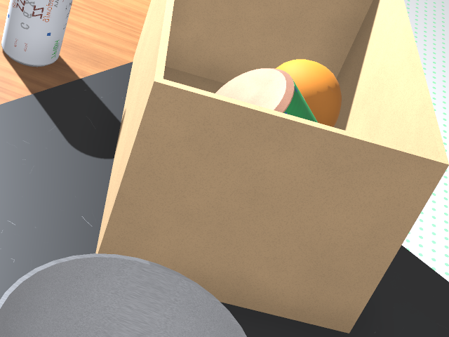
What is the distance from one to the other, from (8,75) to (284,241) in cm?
32.0

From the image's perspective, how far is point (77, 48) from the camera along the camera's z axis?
2.945 feet

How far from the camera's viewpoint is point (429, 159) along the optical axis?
60.9cm

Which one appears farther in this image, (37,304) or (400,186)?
(400,186)

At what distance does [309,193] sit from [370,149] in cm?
5.3

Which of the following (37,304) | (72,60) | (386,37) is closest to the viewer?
(37,304)

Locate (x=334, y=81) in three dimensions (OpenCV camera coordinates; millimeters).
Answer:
(86, -69, 734)

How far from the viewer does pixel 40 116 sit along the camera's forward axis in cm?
79.7

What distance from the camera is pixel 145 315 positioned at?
620mm

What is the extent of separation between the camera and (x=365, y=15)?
0.875 meters

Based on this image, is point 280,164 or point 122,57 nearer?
point 280,164

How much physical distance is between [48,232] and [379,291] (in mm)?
270

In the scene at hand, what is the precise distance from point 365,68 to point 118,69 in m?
0.232

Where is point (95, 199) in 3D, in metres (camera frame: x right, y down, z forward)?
(-0.102, 0.024, 0.738)

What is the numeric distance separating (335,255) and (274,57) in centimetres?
29.7

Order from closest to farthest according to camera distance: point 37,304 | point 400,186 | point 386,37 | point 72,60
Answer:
1. point 37,304
2. point 400,186
3. point 386,37
4. point 72,60

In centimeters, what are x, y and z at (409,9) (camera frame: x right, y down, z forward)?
(62.2, -53.5, 315.1)

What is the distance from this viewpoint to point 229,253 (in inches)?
26.14

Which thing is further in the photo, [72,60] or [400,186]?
[72,60]

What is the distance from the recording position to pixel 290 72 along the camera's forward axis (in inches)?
28.66

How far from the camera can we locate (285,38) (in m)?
0.892

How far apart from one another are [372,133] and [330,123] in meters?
0.049

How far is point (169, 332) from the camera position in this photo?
618mm
